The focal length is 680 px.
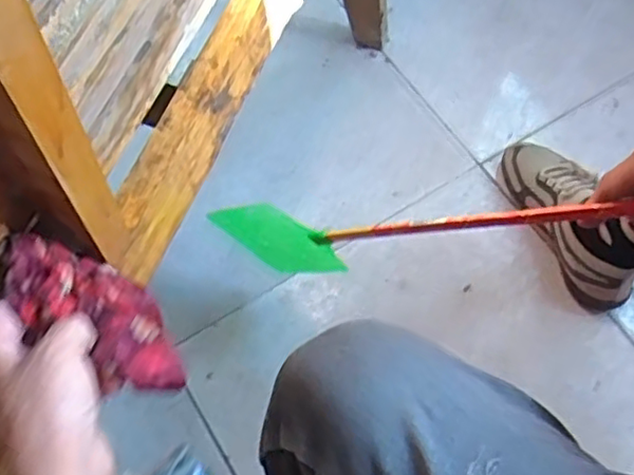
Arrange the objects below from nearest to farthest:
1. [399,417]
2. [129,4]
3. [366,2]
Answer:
[399,417] → [129,4] → [366,2]

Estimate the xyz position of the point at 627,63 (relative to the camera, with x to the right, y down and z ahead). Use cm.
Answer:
(47.6, -26.7, 102.4)

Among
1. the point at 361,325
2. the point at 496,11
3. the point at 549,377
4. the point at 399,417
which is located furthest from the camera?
the point at 496,11

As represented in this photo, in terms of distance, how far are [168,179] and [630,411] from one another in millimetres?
602

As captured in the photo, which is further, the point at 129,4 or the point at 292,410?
the point at 129,4

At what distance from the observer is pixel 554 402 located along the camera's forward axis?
808mm

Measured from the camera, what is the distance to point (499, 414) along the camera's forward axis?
1.277ft

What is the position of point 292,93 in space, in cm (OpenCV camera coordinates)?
(-3.6, -21.3, 100.4)

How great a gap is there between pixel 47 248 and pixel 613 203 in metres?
0.38

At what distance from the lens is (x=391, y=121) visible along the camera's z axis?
0.96 m

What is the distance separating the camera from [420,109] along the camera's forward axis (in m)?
0.98

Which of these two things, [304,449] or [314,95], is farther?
[314,95]

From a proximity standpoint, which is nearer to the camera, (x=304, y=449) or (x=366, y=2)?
(x=304, y=449)

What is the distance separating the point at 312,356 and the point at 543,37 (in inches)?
33.02

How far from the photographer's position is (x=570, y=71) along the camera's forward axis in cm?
100.2

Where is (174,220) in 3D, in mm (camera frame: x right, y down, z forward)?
(-131, -16, 634)

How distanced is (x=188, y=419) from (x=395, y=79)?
551 mm

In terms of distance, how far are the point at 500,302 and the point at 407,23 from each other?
451mm

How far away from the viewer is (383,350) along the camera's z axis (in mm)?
403

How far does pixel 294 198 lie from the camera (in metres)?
0.90

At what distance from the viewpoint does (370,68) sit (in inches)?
39.54

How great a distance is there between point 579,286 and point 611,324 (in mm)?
62

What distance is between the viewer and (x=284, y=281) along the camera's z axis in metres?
0.86
